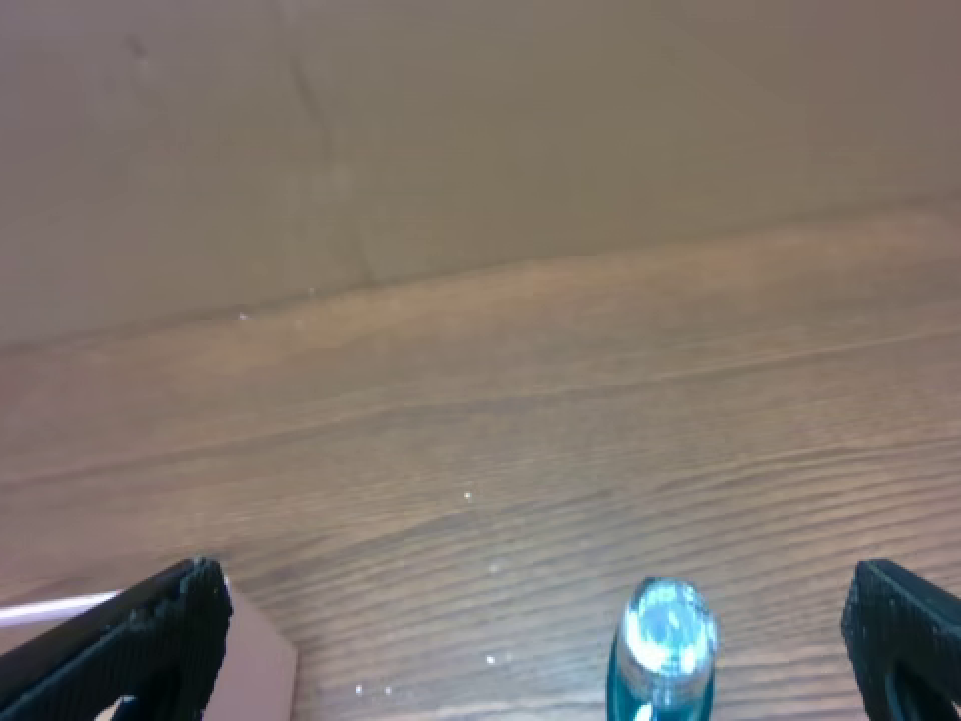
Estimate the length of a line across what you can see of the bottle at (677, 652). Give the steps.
True size ≈ 3.2 cm
Endpoints: (613, 646), (714, 657)
Apparent size = √((714 − 613)² + (657 − 646)²) = 102 px
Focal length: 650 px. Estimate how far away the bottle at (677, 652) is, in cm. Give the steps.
Distance from the camera = focal length × true size / apparent size = 650 × 3.2 / 102 = 20.4 cm
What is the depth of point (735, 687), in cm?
34.9
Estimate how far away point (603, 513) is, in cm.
42.7
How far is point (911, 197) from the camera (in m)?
0.614
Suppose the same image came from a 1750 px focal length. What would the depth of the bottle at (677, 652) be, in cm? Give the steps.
Distance from the camera = focal length × true size / apparent size = 1750 × 3.2 / 102 = 54.9 cm
